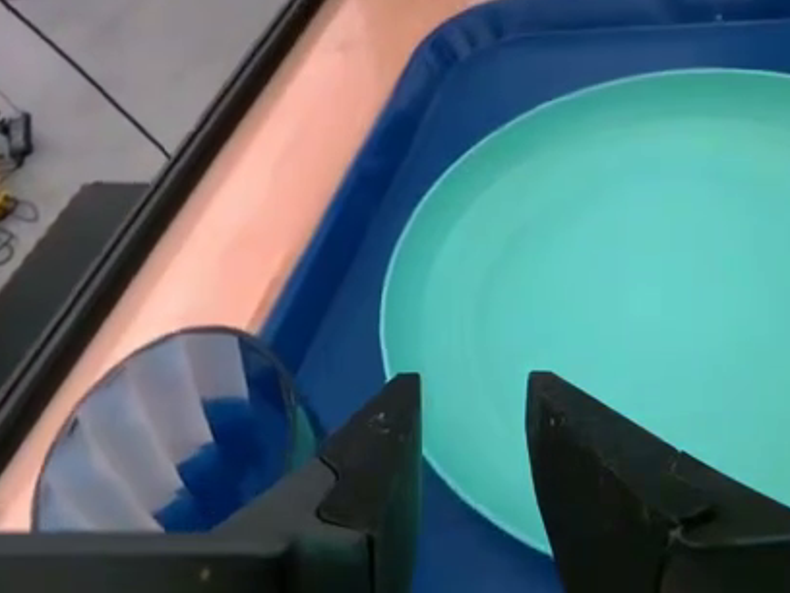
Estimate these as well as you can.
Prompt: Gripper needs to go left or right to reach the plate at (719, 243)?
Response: Right, I think.

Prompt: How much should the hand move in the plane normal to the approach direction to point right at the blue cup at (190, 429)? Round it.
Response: In the gripper's frame, pointing the fingers straight at the blue cup at (190, 429) calls for a shift of 0.10 m left and 0.07 m down.

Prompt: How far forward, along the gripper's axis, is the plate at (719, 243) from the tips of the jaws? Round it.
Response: 0.19 m ahead.

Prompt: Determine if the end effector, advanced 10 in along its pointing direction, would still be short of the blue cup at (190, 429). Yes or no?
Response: No

